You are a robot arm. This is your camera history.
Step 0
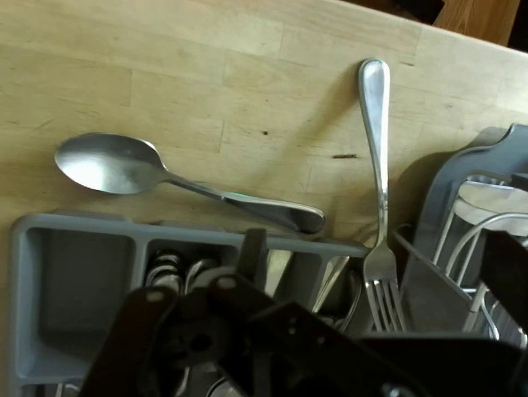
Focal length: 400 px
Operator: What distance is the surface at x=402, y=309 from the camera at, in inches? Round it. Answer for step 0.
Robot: Close to 12 inches.
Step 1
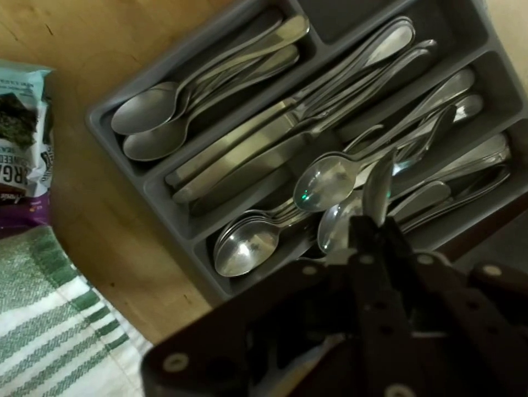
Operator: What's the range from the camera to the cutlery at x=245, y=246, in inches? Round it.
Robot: Approximately 14 inches.
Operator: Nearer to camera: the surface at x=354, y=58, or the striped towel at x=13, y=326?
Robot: It's the striped towel at x=13, y=326.
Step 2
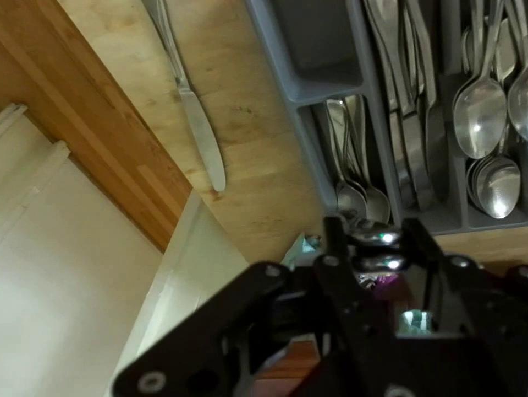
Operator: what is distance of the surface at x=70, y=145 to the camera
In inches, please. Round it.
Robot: It's 68 inches away.
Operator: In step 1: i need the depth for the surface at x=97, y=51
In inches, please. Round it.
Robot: About 14 inches.
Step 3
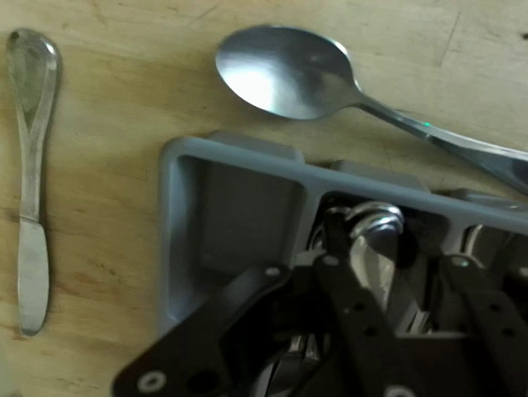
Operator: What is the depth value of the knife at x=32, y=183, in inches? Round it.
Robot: The knife at x=32, y=183 sits about 10 inches away.
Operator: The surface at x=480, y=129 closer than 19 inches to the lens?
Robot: Yes
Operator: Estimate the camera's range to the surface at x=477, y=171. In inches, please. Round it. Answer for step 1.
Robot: That's 14 inches.
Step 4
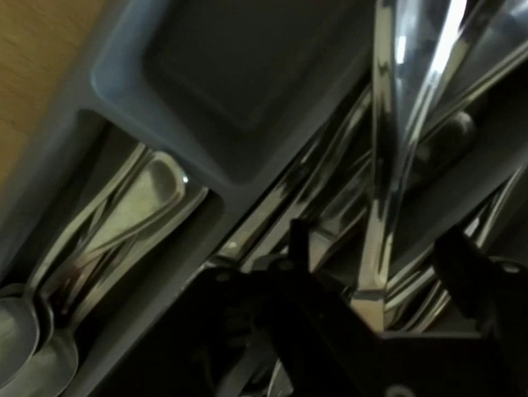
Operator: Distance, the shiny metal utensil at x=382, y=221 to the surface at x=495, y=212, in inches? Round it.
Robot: Looks like 3 inches.
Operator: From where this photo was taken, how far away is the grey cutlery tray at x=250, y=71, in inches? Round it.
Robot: 7 inches, roughly.
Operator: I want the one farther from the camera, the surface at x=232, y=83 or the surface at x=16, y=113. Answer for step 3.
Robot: The surface at x=16, y=113 is more distant.
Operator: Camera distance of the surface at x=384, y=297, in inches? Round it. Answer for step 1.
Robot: Looks like 4 inches.
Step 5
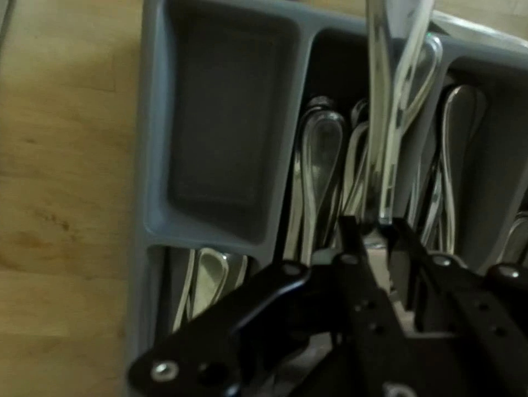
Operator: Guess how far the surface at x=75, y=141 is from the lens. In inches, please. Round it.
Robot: Approximately 9 inches.
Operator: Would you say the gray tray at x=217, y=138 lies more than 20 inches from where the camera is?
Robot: No
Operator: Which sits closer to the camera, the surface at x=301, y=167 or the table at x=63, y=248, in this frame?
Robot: That would be the surface at x=301, y=167.
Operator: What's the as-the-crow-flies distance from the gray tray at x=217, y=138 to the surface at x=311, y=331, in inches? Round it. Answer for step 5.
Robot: They're about 6 inches apart.
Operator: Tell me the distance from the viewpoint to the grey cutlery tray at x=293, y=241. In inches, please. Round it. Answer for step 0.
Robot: Estimated at 11 inches.
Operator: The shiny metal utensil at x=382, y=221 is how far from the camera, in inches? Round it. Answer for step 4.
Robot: The shiny metal utensil at x=382, y=221 sits about 6 inches away.
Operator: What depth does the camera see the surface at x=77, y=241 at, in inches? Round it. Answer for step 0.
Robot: About 11 inches.
